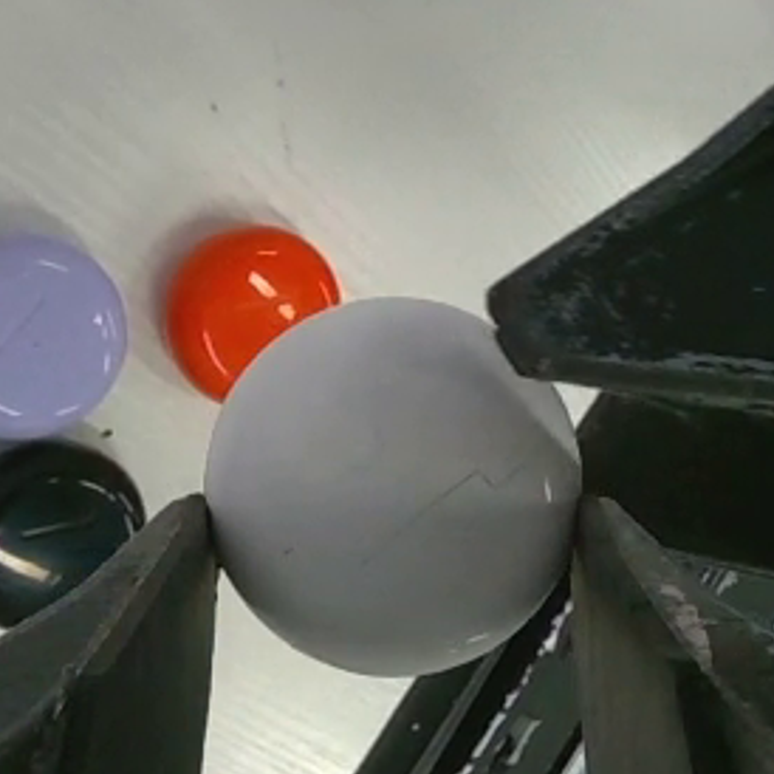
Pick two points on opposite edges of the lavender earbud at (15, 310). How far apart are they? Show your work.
Real size ≈ 4.8 cm
Edge pixels: (15, 233), (15, 439)
Size in the image = 439 - 233 = 206 px
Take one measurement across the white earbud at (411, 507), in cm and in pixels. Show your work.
Real size ≈ 4.7 cm
Edge pixels: (258, 354), (524, 620)
Size in the image = √((524 - 258)² + (620 - 354)²) = 376 px
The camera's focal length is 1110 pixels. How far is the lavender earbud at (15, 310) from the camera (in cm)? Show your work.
Depth = focal length × real size / size in the image = 1110 × 4.8 / 206 = 25.9 cm
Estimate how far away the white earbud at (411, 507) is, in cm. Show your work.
Depth = focal length × real size / size in the image = 1110 × 4.7 / 376 = 13.9 cm
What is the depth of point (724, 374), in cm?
11.2
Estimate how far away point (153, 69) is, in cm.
27.5
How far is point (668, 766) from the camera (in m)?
0.086
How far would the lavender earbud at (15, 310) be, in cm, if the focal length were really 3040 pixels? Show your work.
Depth = focal length × real size / size in the image = 3040 × 4.8 / 206 = 70.8 cm
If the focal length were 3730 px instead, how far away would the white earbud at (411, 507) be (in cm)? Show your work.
Depth = focal length × real size / size in the image = 3730 × 4.7 / 376 = 46.6 cm
